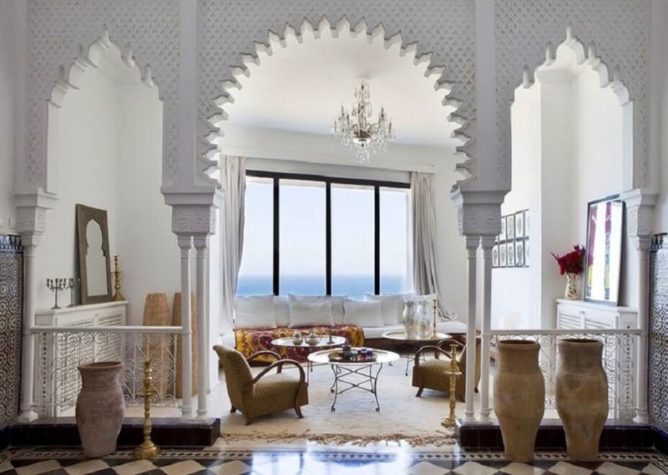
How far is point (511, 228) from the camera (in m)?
8.117
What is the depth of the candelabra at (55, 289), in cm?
528.1
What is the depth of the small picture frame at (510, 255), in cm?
804.7
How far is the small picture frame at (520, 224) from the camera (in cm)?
774.2
